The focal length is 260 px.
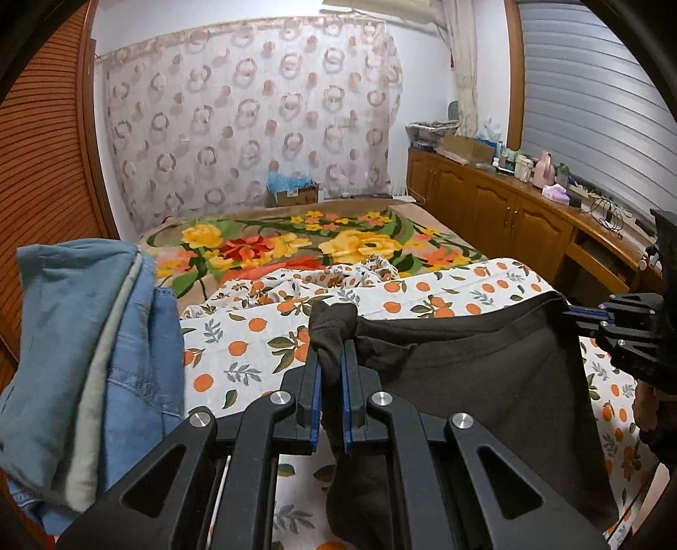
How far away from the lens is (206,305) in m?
0.669

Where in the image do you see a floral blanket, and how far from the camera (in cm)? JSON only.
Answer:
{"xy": [296, 241], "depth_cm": 101.6}

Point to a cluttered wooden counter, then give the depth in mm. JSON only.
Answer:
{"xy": [529, 203], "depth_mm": 1018}

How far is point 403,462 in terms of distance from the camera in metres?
0.050

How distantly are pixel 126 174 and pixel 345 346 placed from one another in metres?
2.131

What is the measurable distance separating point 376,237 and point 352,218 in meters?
0.214

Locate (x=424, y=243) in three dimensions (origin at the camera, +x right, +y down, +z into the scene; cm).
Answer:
(38.0, -17.7, 102.2)

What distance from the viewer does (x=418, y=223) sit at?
1.182 metres

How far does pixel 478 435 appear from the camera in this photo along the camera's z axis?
0.055m

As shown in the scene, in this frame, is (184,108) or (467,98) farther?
(467,98)

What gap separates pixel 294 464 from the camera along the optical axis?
0.159m

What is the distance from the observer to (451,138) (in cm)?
148.1

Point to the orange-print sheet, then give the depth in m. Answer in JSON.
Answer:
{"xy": [423, 292], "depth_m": 0.319}

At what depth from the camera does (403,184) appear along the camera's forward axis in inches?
81.54

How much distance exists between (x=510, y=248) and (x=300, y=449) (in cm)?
154.7

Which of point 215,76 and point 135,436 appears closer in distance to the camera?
point 135,436

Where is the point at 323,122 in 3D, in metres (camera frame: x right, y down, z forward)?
(-0.061, -1.172, 1.618)

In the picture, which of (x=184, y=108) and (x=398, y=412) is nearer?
(x=398, y=412)

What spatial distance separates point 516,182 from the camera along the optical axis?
1.165 m

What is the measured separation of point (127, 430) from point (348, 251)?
35.33 inches
